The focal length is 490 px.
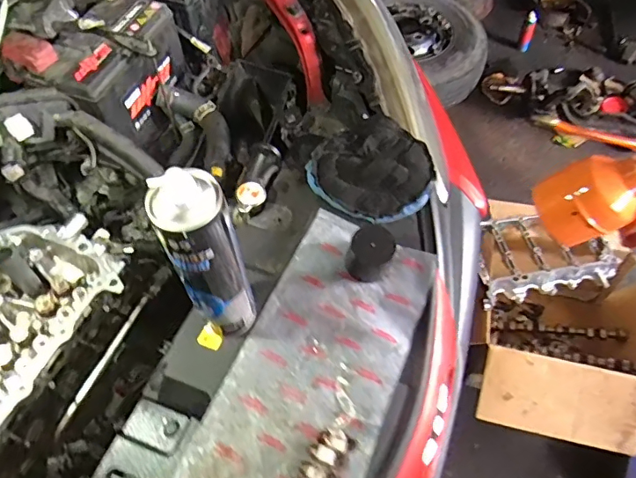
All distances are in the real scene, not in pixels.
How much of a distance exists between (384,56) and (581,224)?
0.539m

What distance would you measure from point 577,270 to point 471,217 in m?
0.594

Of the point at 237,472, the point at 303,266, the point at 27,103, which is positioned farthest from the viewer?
the point at 27,103

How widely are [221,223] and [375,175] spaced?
0.332 metres

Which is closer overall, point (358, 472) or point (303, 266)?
point (358, 472)

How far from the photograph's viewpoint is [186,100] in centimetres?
90.6

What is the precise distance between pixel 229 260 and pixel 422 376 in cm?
29.2

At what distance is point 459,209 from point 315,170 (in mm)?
273

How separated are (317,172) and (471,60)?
1.591 meters

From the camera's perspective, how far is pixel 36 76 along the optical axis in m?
0.758

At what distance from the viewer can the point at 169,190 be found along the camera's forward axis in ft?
1.333

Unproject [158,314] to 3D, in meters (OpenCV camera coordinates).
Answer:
(-0.302, 0.140, 0.967)

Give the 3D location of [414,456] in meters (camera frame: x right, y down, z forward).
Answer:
(0.114, 0.251, 0.589)

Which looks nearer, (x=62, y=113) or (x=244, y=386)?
(x=244, y=386)

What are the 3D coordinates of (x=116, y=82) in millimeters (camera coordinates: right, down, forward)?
(-326, -257, 794)

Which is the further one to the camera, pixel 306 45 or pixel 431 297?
pixel 306 45

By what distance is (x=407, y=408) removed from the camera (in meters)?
0.602

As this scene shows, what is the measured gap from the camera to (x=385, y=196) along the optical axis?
71.4cm

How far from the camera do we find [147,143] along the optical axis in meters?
0.917

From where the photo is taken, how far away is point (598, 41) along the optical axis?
2303 mm

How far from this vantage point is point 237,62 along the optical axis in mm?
974

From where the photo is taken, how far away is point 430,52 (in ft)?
6.865

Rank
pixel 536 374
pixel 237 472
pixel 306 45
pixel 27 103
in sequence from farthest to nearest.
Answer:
pixel 536 374 → pixel 306 45 → pixel 27 103 → pixel 237 472
